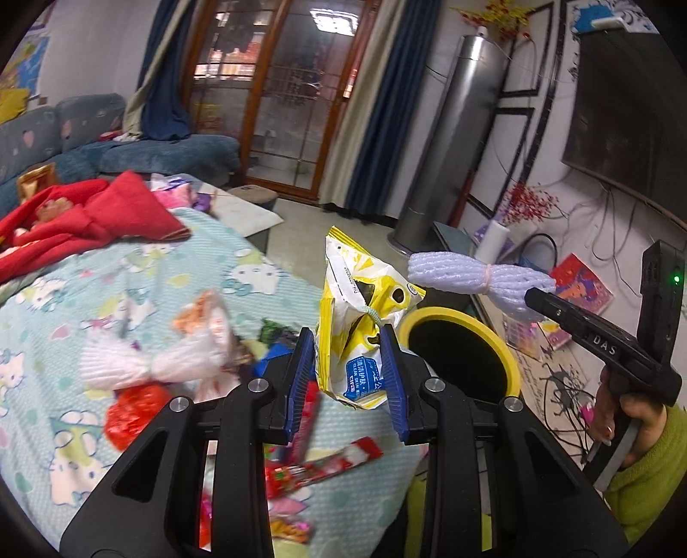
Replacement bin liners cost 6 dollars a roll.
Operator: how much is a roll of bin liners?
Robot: A roll of bin liners costs 6 dollars.
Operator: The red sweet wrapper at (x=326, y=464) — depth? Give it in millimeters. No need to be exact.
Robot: 175 millimetres
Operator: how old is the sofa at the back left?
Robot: Can't tell the sofa's age from a photo.
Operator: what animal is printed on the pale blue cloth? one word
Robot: Cat
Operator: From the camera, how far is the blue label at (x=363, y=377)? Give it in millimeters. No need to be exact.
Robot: 112 millimetres
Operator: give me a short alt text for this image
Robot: A gripper holds up a packet in a cluttered living room, with a second handheld gripper at the right.
